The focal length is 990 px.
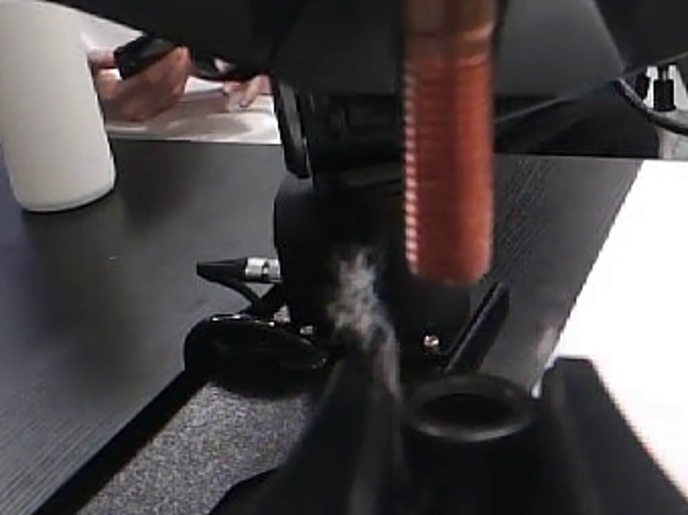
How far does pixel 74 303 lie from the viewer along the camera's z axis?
0.670 metres

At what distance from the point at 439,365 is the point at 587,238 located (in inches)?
6.70

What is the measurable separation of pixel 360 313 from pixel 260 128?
594 millimetres

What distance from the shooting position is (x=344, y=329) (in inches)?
20.72

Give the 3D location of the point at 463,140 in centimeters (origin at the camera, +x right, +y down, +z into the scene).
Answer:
(1.2, -1.1, 9.7)

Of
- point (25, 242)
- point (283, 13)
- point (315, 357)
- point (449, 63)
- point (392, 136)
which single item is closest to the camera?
point (449, 63)

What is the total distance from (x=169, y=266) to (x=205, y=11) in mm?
555

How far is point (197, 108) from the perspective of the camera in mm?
1172

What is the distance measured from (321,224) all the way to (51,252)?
31.9 cm

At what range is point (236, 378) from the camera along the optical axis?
55.0cm

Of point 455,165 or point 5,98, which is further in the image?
point 5,98

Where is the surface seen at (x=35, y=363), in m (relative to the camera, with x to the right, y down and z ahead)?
(-0.172, 0.058, 0.605)

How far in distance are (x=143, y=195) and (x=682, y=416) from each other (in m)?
0.495

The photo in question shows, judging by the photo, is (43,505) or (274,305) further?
(274,305)

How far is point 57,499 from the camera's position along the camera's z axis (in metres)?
0.488

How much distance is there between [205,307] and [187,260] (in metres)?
0.076

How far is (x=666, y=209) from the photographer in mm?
659

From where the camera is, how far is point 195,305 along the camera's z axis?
2.096 ft

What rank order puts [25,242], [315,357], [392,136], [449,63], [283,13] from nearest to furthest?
1. [449,63]
2. [283,13]
3. [392,136]
4. [315,357]
5. [25,242]

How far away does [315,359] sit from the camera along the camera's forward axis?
1.755 ft

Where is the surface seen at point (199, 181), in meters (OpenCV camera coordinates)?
(-0.116, -0.062, 0.835)

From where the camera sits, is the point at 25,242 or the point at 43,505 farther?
the point at 25,242

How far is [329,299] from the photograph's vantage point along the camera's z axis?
0.519 m
